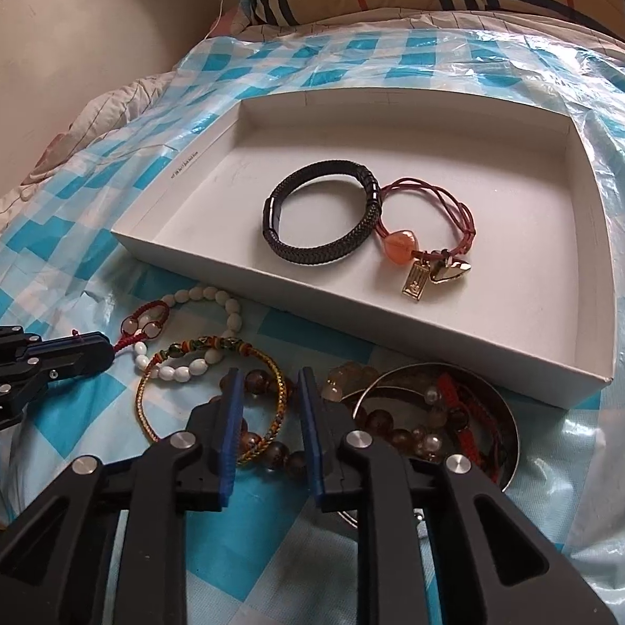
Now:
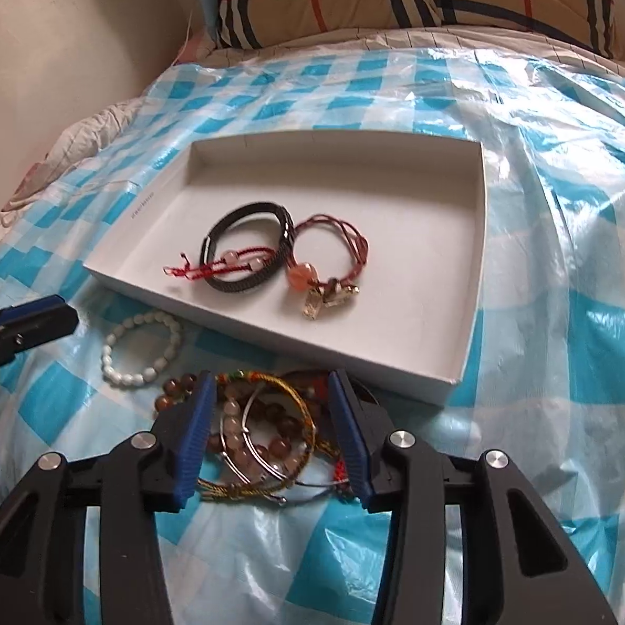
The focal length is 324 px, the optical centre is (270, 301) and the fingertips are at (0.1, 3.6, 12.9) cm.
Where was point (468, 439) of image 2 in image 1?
[594, 447]
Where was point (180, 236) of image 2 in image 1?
[231, 199]
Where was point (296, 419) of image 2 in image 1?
[409, 432]
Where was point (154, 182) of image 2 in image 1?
[195, 144]
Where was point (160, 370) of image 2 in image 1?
[213, 361]
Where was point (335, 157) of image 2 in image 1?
[414, 120]
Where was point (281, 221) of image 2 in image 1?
[364, 182]
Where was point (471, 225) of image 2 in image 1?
[569, 204]
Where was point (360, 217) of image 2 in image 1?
[451, 185]
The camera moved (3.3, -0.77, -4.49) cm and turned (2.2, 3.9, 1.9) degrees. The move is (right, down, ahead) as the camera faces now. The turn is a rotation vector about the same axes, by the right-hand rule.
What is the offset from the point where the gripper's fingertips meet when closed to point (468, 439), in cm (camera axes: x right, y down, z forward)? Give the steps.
In image 1: (594, 447)
Lens distortion: too large to triangulate
Depth ≈ 11.7 cm
Right of the camera ≈ 9.0 cm
Down from the camera ≈ 6.3 cm
From the fingertips = (right, down, depth) − fingertips = (9.0, 6.3, 11.7) − (0.1, 3.6, 12.9) = (8.9, 2.7, -1.2) cm
Would closing now pinch that exact spot? no
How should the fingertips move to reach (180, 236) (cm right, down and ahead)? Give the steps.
In image 1: (231, 199)
Lens distortion: too large to triangulate
Depth ≈ 27.8 cm
Right of the camera ≈ -8.1 cm
Down from the camera ≈ -5.8 cm
From the fingertips = (right, down, depth) − fingertips = (-8.1, -5.8, 27.8) − (0.1, 3.6, 12.9) = (-8.2, -9.4, 14.9) cm
Would closing now pinch that exact spot? no
